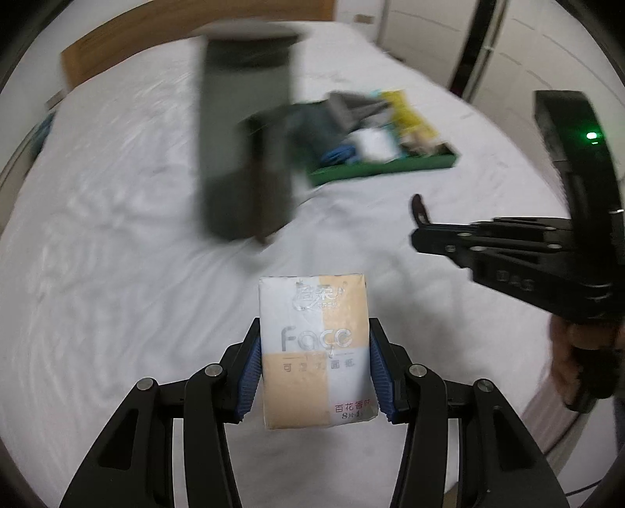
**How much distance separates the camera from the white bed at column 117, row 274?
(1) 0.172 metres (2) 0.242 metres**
(2)

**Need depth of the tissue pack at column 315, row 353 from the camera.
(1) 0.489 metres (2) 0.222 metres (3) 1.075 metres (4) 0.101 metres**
(4)

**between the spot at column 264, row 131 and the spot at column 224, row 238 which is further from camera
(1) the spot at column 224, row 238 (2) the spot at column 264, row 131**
(1)

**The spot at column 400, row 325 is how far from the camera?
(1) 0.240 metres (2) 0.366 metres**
(1)

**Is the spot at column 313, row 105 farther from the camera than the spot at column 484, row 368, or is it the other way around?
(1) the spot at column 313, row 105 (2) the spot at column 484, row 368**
(1)

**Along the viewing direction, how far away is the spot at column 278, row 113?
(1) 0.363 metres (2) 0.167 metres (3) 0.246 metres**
(2)

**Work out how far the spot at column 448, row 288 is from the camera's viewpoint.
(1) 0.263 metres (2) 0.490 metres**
(1)

